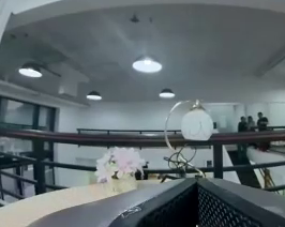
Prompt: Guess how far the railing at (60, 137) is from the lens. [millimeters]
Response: Estimated at 1157 millimeters.

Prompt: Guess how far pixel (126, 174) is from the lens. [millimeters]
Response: Estimated at 590 millimeters.

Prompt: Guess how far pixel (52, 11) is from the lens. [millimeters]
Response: Estimated at 1439 millimeters.

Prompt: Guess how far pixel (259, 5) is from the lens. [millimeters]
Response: Estimated at 993 millimeters.

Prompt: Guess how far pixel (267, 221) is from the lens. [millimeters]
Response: Estimated at 46 millimeters.

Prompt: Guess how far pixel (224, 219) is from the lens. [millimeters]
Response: Estimated at 69 millimeters.

